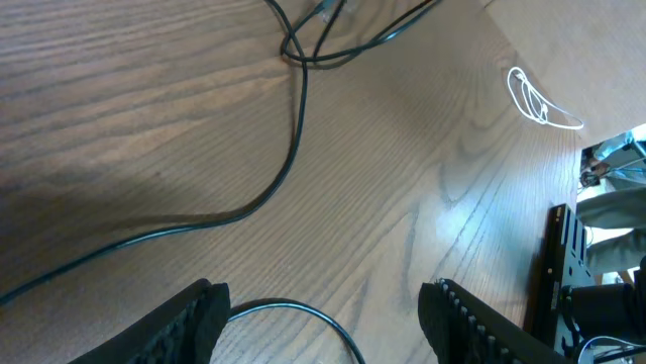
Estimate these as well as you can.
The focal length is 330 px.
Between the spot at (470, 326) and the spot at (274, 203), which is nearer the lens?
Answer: The spot at (470, 326).
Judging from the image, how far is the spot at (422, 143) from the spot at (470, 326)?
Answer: 34.6cm.
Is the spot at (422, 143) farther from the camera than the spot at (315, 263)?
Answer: Yes.
